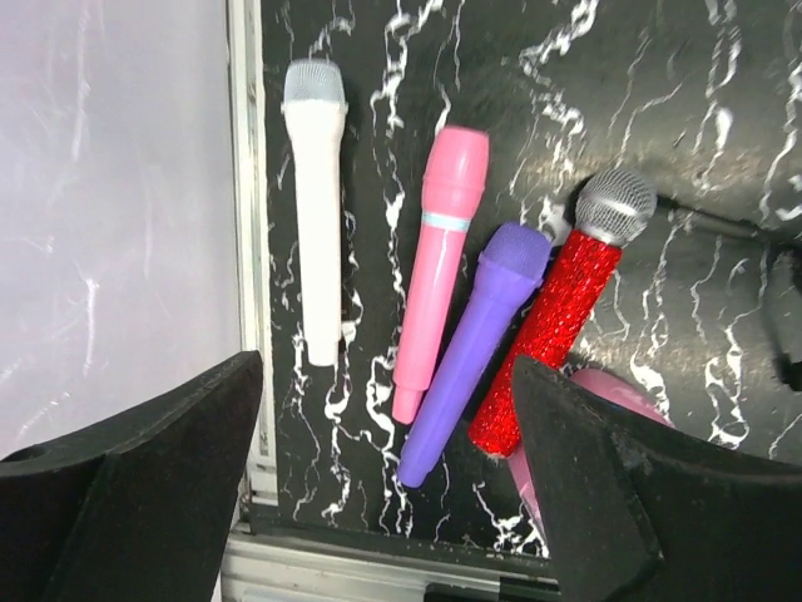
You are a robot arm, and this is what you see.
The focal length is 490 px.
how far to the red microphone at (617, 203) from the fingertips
about 24.2cm
